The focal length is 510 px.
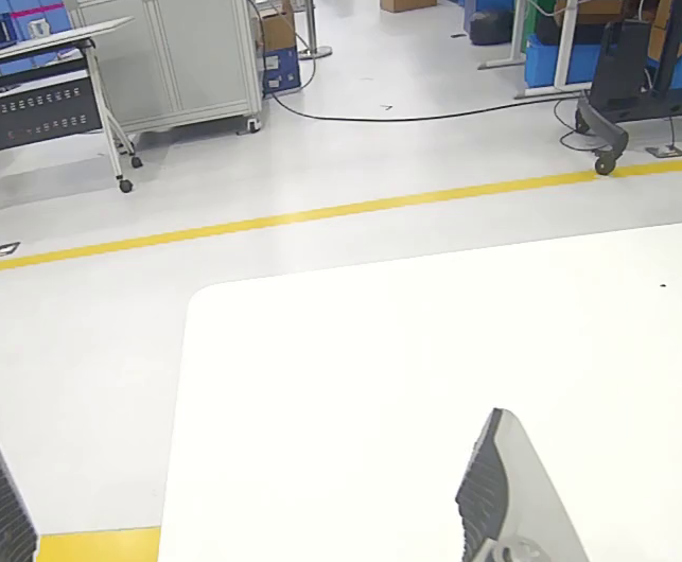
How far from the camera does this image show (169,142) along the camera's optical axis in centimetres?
322.6

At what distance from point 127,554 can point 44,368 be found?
0.837 meters

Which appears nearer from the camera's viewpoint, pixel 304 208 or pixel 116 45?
pixel 304 208

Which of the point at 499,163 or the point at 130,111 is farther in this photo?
the point at 130,111

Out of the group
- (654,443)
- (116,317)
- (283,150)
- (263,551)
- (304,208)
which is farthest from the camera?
(283,150)

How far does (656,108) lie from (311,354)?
2579 millimetres

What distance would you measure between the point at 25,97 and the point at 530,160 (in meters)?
2.447

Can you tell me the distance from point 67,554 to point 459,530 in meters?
1.094

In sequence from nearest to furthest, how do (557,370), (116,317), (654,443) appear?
(654,443) < (557,370) < (116,317)

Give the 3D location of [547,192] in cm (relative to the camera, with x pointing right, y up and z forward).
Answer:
(80.7, 33.5, 228.1)

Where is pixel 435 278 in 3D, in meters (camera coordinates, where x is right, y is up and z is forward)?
(0.085, 0.001, 0.501)

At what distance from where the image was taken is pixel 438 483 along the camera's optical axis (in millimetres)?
322

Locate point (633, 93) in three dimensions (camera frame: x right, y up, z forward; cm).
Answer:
(120.1, 76.0, 248.3)

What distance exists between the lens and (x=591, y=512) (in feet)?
1.001

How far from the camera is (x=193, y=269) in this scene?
78.90 inches

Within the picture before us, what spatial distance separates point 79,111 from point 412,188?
1.717 m

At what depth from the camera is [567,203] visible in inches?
86.35

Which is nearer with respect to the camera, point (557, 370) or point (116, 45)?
point (557, 370)

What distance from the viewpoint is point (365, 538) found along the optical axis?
0.950 feet

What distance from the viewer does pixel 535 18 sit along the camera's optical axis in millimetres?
3527

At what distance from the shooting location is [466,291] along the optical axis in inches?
19.05

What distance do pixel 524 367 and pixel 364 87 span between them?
350.3 centimetres

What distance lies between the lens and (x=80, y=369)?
154.7 centimetres
